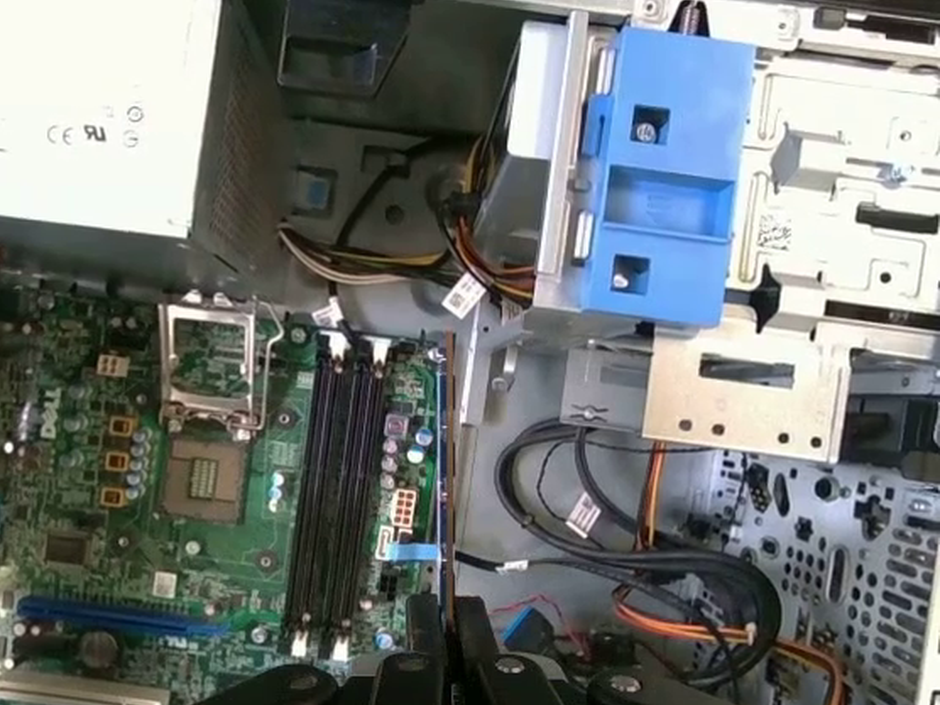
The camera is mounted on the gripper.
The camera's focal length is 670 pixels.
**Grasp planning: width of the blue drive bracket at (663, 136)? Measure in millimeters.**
44 mm

